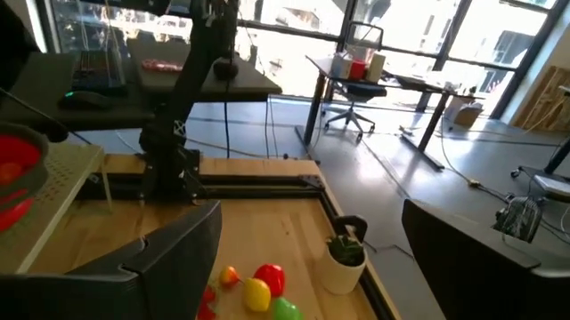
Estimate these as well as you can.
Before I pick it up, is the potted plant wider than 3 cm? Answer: yes
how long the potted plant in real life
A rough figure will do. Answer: Best guess, 10 cm.
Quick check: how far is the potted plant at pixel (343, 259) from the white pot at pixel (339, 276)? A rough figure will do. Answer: I'd say 3 cm.
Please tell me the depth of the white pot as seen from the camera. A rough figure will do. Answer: Somewhere near 50 cm.
